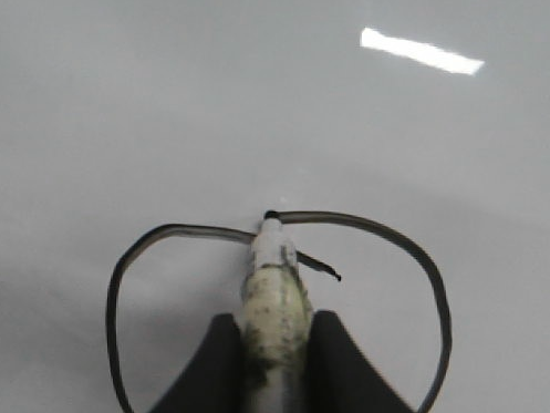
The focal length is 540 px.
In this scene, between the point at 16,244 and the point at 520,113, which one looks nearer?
the point at 520,113

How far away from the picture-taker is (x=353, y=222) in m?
0.18

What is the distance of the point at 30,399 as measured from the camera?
0.21 m

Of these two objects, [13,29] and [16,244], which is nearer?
[13,29]

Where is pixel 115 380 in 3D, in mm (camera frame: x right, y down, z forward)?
(-61, 67, 209)

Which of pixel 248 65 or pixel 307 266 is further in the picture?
pixel 307 266

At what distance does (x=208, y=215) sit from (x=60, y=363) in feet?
0.28

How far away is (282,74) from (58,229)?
9.5 centimetres

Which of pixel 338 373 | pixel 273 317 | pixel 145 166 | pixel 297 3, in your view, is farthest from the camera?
pixel 145 166

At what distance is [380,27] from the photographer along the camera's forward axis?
0.16 metres

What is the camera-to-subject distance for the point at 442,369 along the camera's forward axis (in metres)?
0.20

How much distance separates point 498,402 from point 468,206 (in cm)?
7.8

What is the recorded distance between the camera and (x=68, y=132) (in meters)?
0.18

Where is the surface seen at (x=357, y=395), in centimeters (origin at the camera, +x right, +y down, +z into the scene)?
(1.2, 2.8, 8.2)

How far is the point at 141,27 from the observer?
0.544 ft

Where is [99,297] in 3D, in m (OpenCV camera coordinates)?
(-0.064, 0.033, 0.198)

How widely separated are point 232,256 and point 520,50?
11.1 cm

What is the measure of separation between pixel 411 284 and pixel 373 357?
3.2 centimetres

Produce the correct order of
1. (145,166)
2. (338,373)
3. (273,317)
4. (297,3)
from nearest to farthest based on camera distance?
(338,373)
(273,317)
(297,3)
(145,166)

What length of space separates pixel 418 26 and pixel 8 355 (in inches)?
7.39

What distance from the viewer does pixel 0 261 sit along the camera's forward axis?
7.73 inches

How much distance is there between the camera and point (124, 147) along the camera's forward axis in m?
0.18

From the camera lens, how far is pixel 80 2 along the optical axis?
0.17 meters
